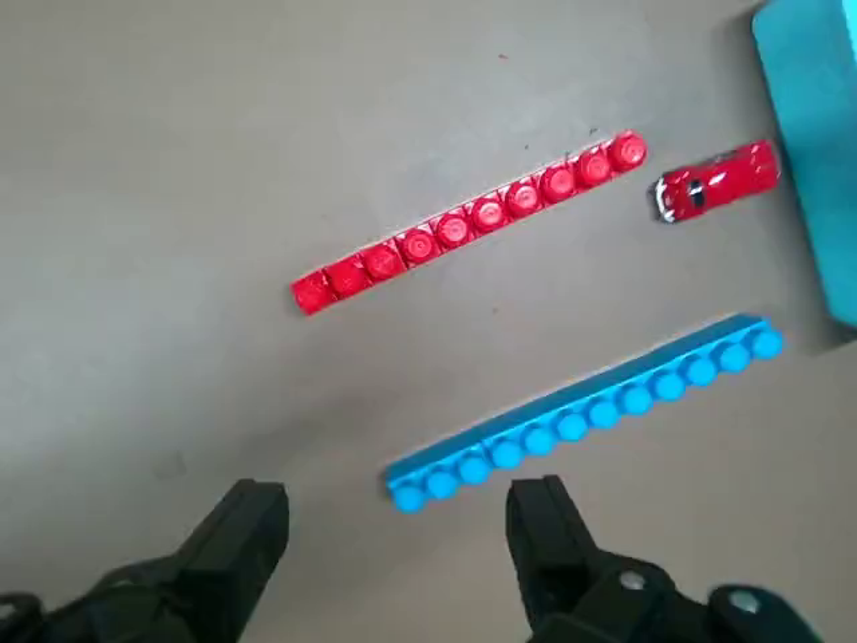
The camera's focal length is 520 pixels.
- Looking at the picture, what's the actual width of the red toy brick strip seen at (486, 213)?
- The red toy brick strip seen at (486, 213): about 2.9 cm.
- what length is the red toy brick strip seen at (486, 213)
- I'd put the red toy brick strip seen at (486, 213) at 31.0 cm.
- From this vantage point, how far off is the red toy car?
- I'd estimate 44.7 cm.
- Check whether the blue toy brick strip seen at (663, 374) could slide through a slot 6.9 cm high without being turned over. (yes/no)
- yes
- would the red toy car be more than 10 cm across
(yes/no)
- no
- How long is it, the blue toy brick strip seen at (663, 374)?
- close to 37.6 cm
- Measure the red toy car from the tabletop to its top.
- Its top is 3.4 cm up.
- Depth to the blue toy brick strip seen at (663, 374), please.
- Close to 46.0 cm.
